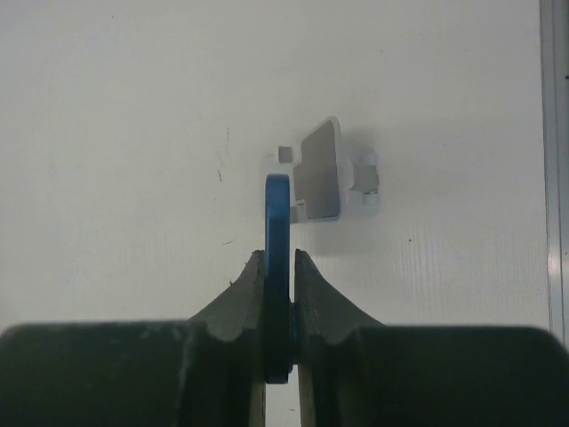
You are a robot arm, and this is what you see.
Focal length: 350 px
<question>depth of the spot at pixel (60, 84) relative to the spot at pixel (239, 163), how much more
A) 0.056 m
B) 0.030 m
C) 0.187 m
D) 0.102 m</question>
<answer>A)</answer>
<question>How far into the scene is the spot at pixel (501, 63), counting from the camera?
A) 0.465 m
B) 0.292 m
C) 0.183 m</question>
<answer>B)</answer>
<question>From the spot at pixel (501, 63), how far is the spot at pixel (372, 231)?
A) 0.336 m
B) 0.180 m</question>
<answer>B)</answer>
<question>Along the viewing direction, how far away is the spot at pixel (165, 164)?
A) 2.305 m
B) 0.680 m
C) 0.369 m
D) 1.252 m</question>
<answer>C)</answer>
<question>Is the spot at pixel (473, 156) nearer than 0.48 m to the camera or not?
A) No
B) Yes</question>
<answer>B)</answer>
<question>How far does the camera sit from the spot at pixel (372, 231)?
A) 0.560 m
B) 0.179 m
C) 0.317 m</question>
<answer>C)</answer>
